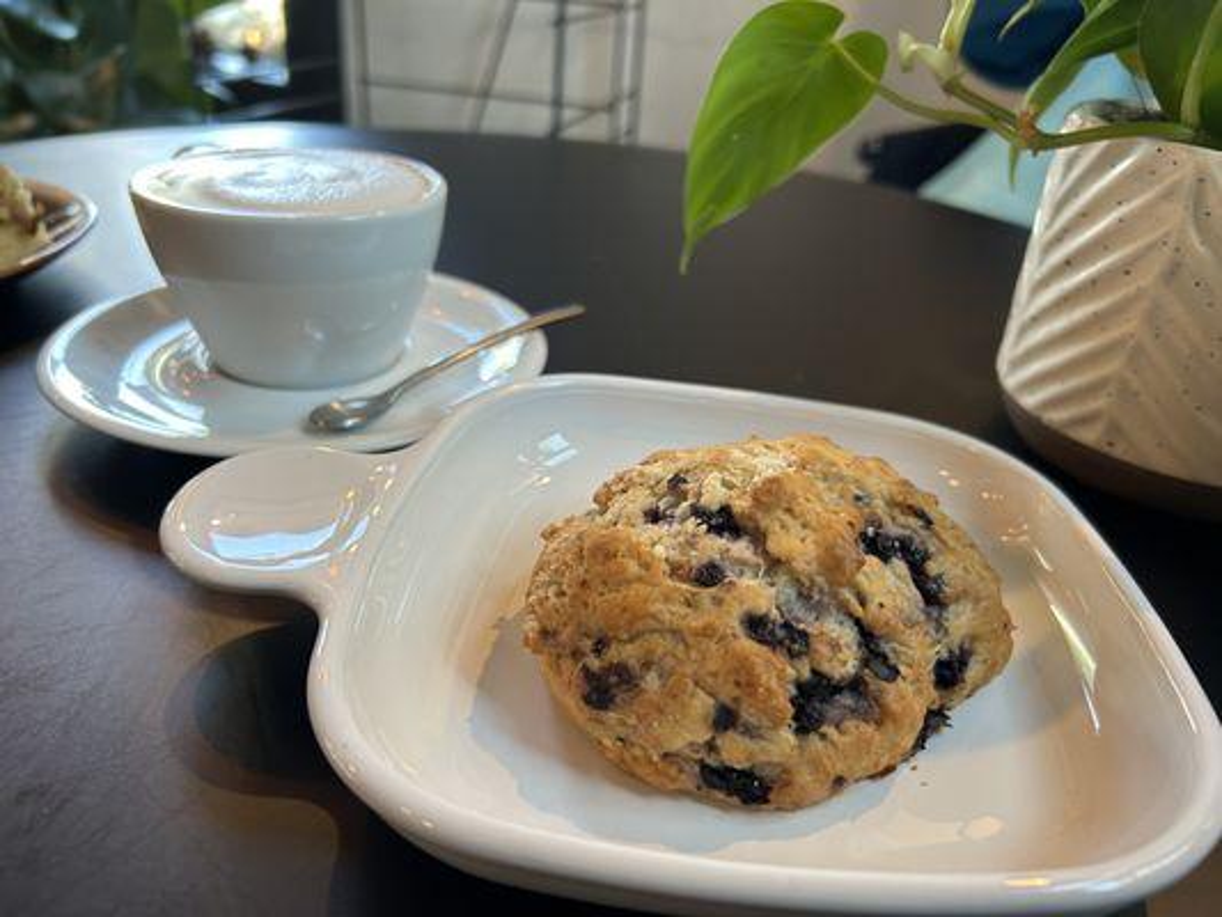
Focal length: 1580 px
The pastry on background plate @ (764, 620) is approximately 8.4 cm in width.
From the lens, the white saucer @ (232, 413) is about 46.6 cm away.
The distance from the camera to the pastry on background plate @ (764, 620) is 35.9 cm.
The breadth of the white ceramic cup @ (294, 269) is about 8.3 cm.
